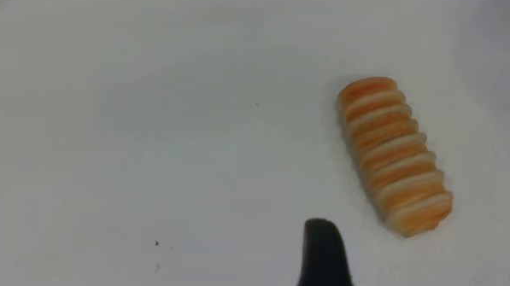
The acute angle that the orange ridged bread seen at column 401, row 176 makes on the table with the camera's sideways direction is 73 deg.
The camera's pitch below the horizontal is 69 deg.
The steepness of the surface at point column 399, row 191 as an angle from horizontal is 20 deg.
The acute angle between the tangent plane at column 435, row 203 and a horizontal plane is 16 deg.
